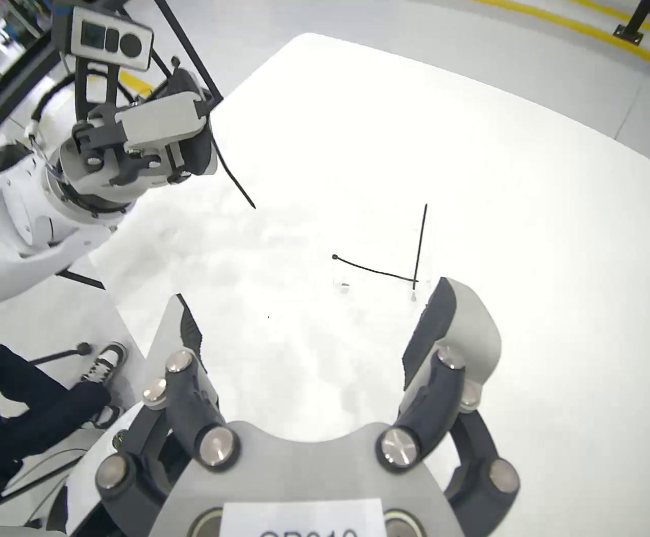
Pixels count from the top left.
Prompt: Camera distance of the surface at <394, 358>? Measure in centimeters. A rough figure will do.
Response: That's 25 centimeters.

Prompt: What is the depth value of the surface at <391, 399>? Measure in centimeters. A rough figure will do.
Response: Roughly 24 centimeters.

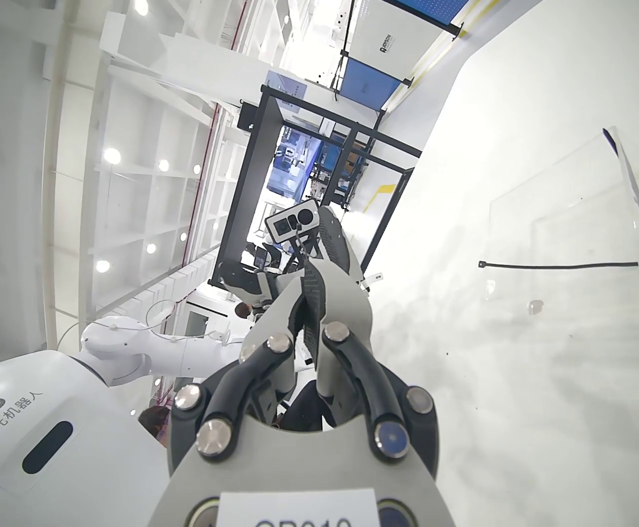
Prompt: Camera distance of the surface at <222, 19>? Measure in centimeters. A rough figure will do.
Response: That's 321 centimeters.

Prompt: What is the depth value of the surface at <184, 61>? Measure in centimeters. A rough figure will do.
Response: Roughly 266 centimeters.

